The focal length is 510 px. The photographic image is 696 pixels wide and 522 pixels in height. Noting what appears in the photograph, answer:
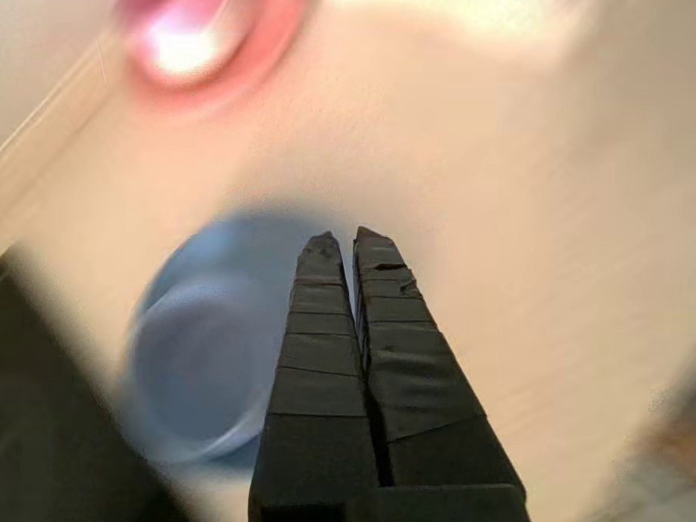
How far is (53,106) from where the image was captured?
0.55 m

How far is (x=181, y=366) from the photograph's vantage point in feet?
1.23

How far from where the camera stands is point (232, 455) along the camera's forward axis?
0.35 meters

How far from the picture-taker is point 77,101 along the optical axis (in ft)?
1.83

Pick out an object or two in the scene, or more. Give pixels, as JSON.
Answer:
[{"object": "pink dish", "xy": [204, 31]}, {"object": "blue-grey bowl", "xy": [212, 351]}, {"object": "pale table", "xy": [539, 218]}]

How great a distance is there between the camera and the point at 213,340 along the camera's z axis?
0.38 m
